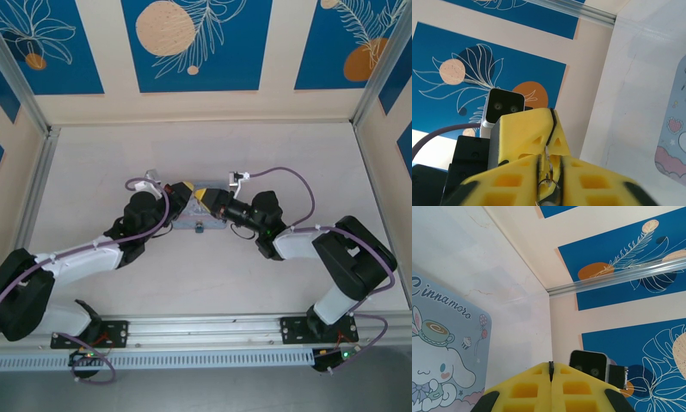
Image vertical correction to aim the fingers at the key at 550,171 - down
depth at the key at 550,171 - 10 cm
